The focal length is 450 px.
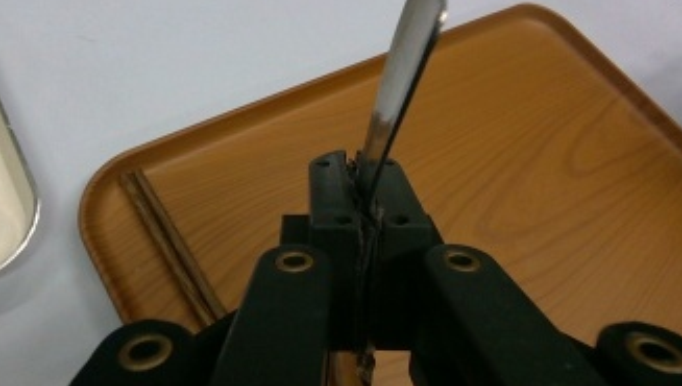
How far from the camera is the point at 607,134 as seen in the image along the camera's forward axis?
0.333 metres

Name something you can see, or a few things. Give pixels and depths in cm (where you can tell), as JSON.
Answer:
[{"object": "metal spoon", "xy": [403, 59]}, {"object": "orange-brown tray", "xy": [587, 184], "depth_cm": 30.0}]

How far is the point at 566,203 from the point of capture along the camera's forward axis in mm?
286

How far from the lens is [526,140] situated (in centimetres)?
30.2

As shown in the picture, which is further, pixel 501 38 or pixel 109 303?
pixel 501 38

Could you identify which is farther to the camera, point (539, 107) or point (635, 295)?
point (539, 107)

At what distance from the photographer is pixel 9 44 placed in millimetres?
220

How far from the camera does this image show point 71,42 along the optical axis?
232mm

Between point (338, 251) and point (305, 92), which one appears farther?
point (305, 92)

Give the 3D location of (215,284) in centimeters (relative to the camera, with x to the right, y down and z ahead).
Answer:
(-5.5, 4.0, 19.5)

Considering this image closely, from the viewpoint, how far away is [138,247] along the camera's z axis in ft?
0.628

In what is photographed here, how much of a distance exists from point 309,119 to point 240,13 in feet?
0.300

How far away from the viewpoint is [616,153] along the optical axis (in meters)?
0.325

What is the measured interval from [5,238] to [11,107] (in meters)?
0.069

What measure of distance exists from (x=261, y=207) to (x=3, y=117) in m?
0.120

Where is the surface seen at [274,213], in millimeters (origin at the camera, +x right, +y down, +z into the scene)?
(-33, 10, 219)

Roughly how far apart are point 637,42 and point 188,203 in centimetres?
41.8

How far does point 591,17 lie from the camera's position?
0.413 metres
